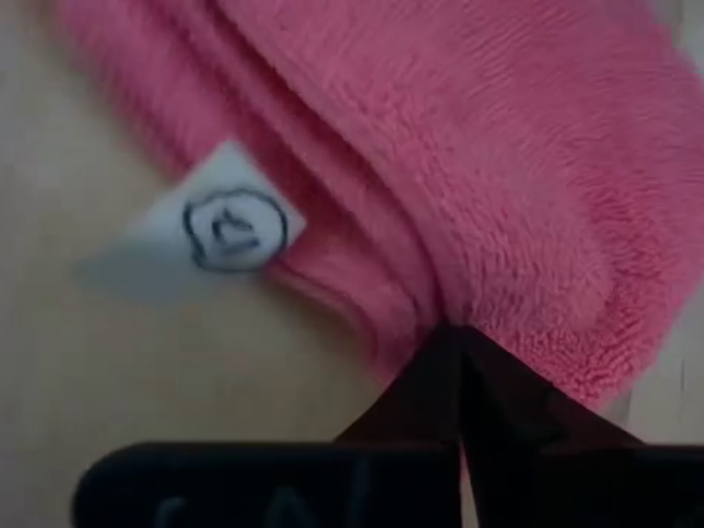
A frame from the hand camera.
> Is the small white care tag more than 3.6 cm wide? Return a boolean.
False
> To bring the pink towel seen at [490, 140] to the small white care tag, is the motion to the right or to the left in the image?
Left.
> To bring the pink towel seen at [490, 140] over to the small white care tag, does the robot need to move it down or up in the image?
Down.
